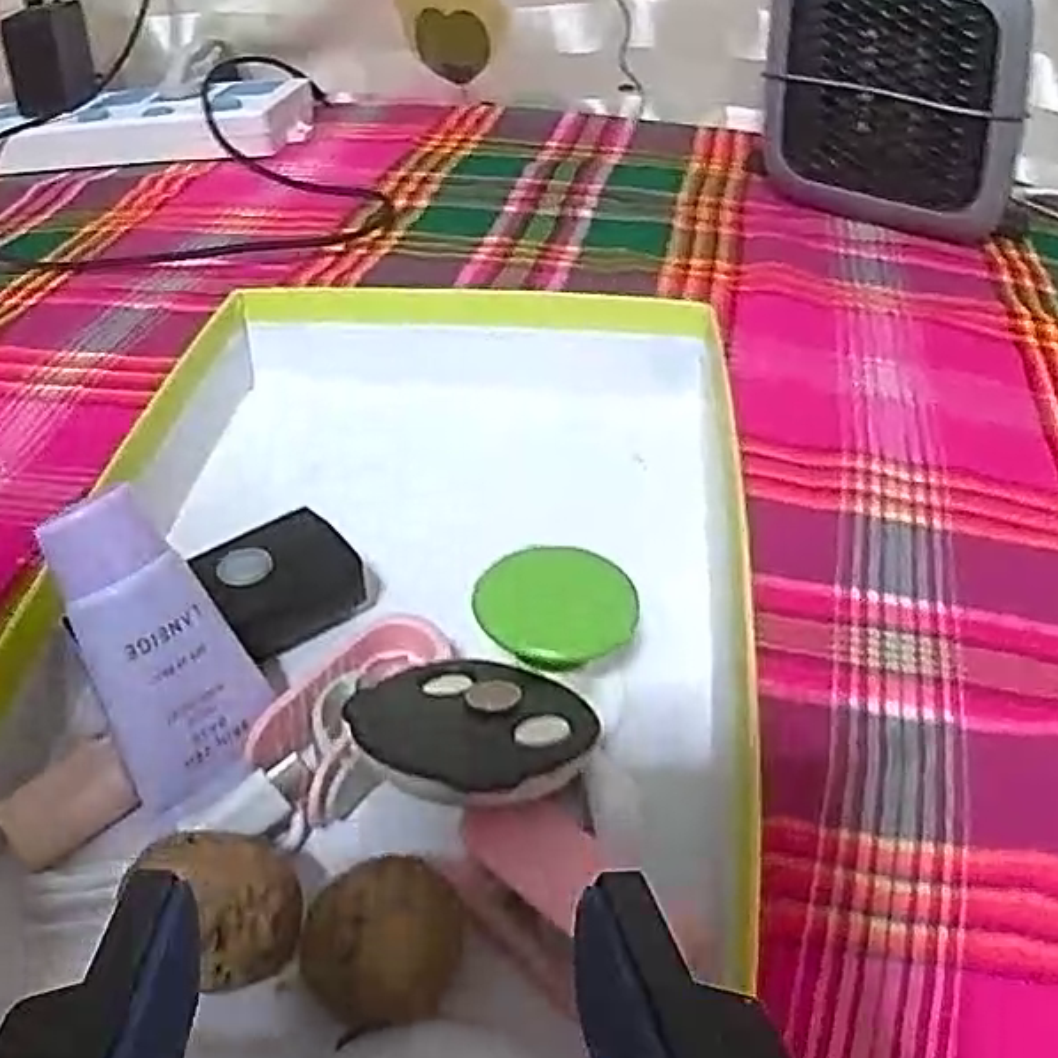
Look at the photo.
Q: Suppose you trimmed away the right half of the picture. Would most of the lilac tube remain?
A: Yes
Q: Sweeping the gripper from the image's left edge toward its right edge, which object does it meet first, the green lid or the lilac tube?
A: The lilac tube
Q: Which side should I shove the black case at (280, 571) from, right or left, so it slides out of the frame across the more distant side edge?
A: Left
